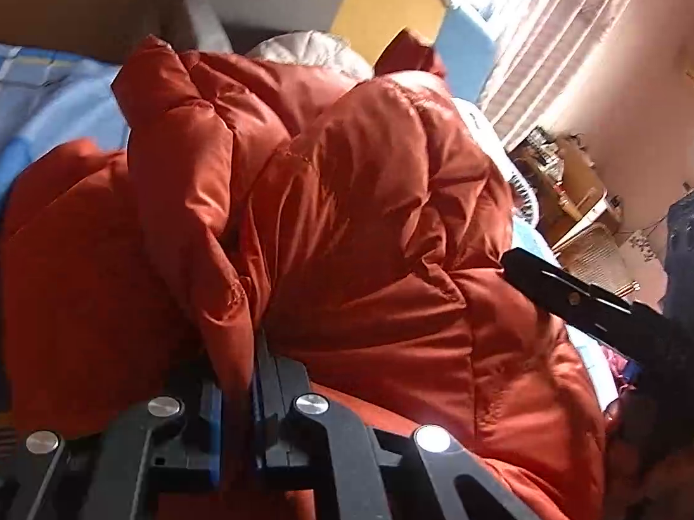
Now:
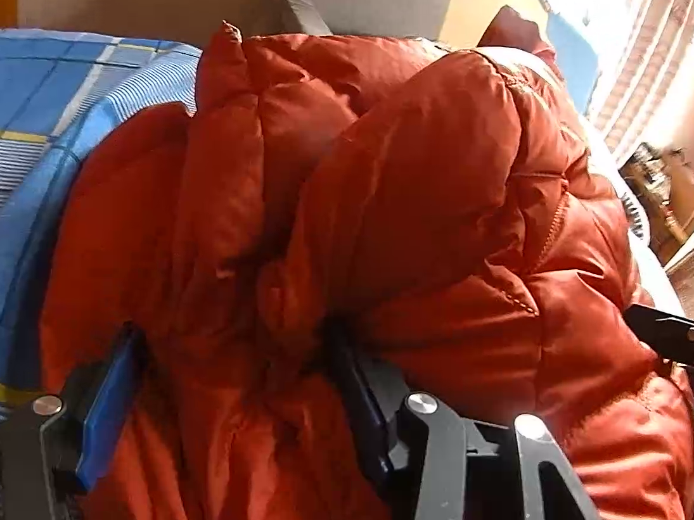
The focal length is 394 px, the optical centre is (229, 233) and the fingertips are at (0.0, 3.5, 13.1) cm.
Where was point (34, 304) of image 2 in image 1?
out of view
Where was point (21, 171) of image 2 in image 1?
out of view
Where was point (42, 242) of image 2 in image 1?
out of view
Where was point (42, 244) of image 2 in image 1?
out of view
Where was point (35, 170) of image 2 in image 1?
out of view
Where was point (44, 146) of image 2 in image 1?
out of view
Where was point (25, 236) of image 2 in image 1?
out of view
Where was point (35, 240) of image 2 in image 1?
out of view
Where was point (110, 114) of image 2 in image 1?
[21, 142]
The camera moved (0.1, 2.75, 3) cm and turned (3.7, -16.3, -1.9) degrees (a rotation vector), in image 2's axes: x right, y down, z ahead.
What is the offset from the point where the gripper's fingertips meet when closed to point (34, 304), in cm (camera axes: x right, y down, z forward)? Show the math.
Same point in image 1: out of view, so can't triangulate
Depth ~ 13.6 cm
Right of the camera ~ -7.5 cm
Down from the camera ~ 2.7 cm
Offset = (right, down, depth) - fingertips = (-7.5, 2.7, 13.6) - (0.0, 3.5, 13.1) = (-7.5, -0.8, 0.5) cm
Between the fingers? no
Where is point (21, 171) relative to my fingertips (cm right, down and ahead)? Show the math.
Same point in image 1: out of view, so can't triangulate
Depth ~ 19.7 cm
Right of the camera ~ -11.6 cm
Down from the camera ~ -3.5 cm
Offset = (right, down, depth) - fingertips = (-11.6, -3.5, 19.7) - (0.0, 3.5, 13.1) = (-11.6, -7.0, 6.6) cm
Between the fingers? no
